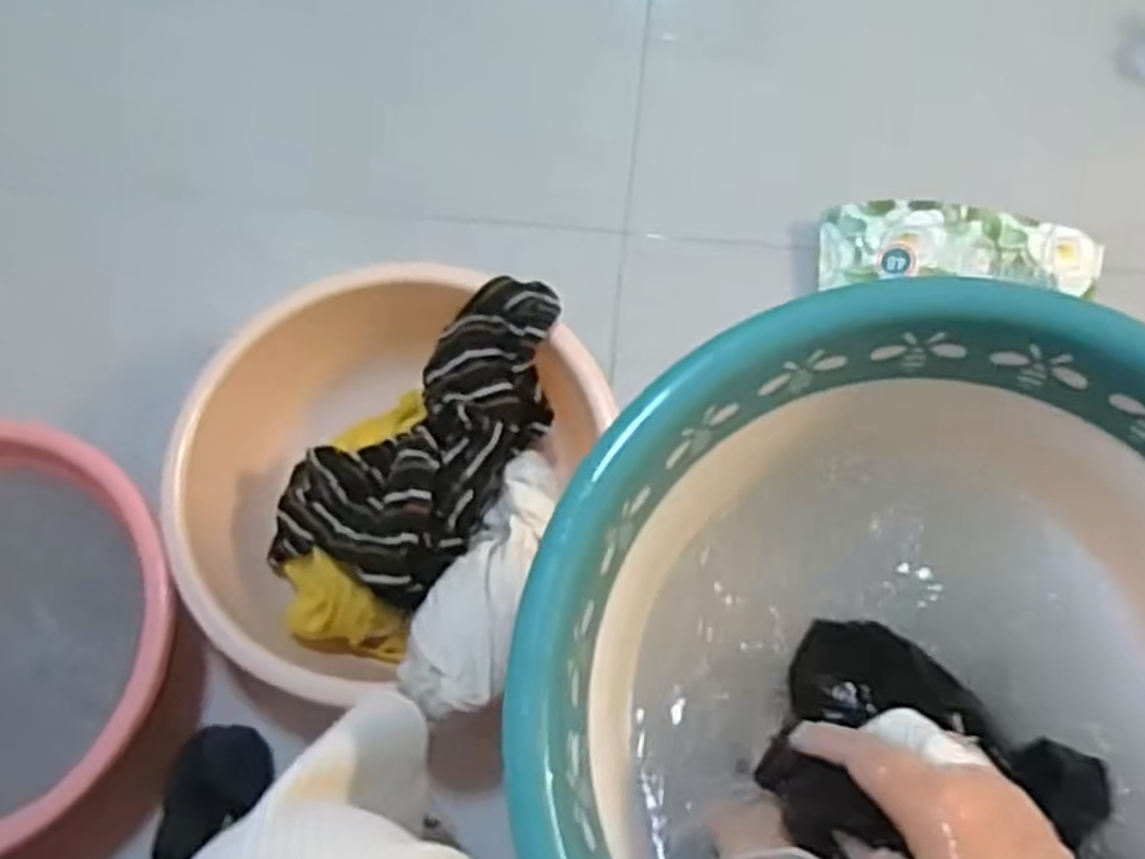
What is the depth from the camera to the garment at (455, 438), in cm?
75.6
